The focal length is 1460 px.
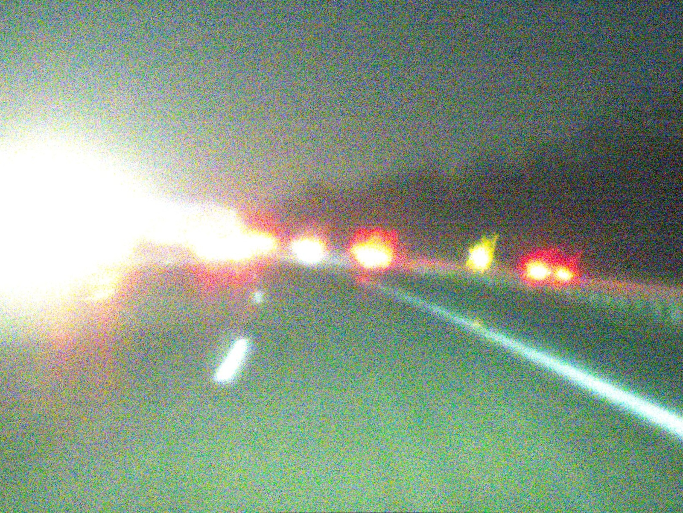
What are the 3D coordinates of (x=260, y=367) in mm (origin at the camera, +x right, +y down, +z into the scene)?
(-931, 1275, 16895)

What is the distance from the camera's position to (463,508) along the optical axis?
8167 mm

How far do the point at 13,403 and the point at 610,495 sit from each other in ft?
21.6

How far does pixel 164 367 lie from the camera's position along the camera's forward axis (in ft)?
53.9

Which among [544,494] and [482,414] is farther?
[482,414]

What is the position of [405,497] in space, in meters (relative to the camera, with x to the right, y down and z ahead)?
(0.38, 1.40, 8.57)

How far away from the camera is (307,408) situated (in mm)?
12793

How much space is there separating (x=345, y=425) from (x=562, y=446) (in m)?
1.96

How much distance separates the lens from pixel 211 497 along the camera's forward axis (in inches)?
343

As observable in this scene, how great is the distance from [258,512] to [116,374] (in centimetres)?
779

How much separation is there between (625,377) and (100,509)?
27.6ft

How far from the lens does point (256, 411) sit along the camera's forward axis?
40.6 ft

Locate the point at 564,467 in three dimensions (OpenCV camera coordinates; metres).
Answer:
(1.47, 1.38, 9.61)

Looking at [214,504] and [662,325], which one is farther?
[662,325]

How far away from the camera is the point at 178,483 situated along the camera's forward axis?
917 centimetres

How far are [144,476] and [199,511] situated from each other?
134 centimetres

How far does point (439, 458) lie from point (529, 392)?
163 inches

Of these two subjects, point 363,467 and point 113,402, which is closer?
point 363,467

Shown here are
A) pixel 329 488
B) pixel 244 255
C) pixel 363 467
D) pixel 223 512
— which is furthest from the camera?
pixel 244 255

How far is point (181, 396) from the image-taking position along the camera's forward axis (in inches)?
544

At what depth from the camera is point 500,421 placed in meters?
11.8

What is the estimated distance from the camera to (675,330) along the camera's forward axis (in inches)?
975

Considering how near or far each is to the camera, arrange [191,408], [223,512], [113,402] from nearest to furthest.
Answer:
1. [223,512]
2. [191,408]
3. [113,402]
